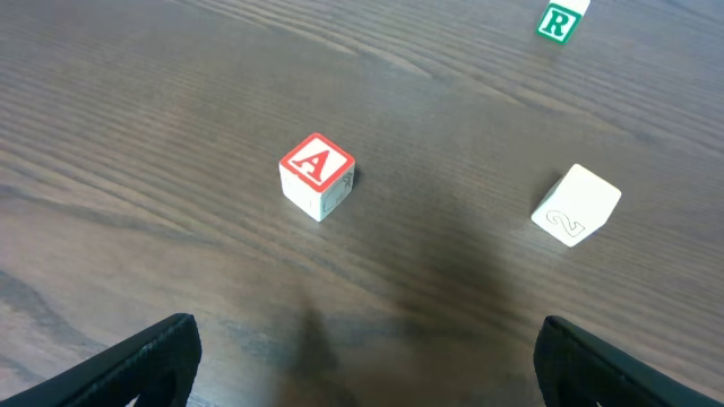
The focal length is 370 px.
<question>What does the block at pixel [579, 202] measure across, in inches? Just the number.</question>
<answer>1.2</answer>
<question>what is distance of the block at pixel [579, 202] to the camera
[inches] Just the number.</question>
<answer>7.9</answer>
